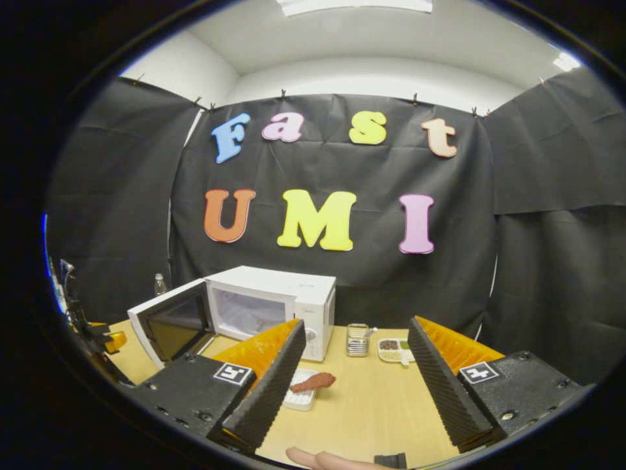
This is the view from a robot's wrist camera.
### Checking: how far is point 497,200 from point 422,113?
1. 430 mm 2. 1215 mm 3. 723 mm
3

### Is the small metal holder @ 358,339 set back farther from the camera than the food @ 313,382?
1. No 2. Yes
2

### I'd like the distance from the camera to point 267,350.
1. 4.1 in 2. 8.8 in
1

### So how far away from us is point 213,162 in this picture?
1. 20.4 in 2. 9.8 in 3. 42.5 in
3

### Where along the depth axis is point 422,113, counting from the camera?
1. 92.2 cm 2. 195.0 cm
1

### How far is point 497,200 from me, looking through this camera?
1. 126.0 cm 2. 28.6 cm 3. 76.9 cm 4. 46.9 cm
3

